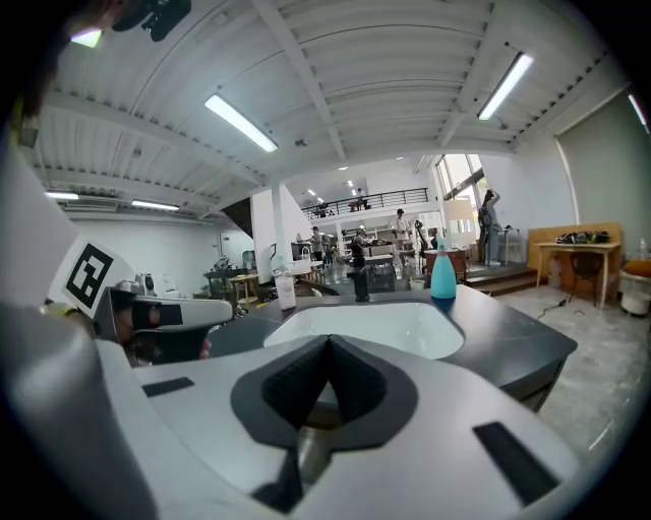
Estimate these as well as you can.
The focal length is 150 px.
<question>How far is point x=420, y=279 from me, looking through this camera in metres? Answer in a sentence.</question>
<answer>It's roughly 2.63 meters from the lens.</answer>
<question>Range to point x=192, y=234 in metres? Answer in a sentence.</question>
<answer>Point x=192, y=234 sits about 4.04 meters away.</answer>
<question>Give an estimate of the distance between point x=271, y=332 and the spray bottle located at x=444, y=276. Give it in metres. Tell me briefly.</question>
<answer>About 0.54 meters.</answer>
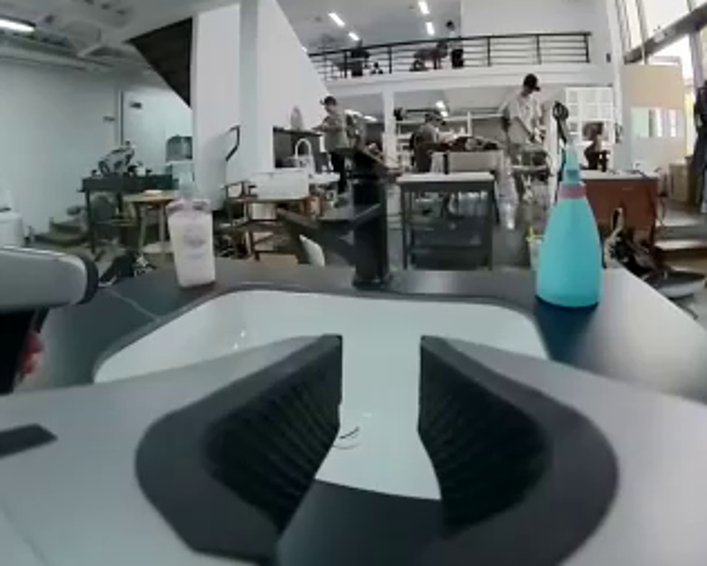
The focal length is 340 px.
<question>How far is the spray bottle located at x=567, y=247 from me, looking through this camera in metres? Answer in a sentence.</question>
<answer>It's roughly 0.38 meters from the lens.</answer>
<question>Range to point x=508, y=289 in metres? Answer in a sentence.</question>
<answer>Point x=508, y=289 sits about 0.49 meters away.</answer>
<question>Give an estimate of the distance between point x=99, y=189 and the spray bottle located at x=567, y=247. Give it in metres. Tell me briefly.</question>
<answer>About 4.24 meters.</answer>
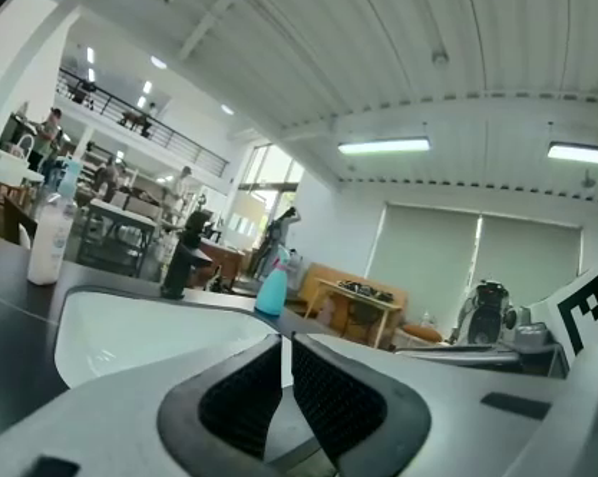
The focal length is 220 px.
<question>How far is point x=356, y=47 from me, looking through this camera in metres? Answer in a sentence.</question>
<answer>It's roughly 1.61 meters from the lens.</answer>
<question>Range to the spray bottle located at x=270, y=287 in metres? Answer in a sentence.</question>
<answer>The spray bottle located at x=270, y=287 sits about 0.63 meters away.</answer>
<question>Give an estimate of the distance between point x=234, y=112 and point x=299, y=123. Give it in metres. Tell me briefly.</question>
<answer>About 1.03 meters.</answer>
